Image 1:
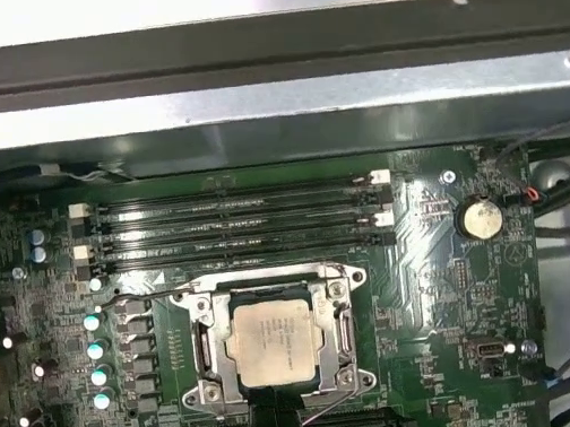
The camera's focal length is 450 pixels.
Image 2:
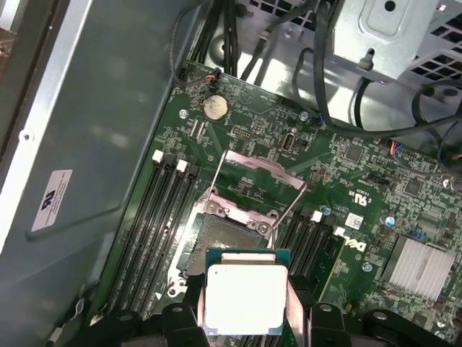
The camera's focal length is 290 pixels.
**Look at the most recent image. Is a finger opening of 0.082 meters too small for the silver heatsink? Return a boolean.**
False

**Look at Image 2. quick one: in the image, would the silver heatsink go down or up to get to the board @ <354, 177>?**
up

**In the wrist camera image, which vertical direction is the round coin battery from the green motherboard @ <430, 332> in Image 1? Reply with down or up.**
up

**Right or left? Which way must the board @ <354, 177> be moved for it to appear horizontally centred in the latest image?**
left

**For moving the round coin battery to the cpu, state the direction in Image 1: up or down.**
down

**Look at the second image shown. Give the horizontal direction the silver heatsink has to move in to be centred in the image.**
left

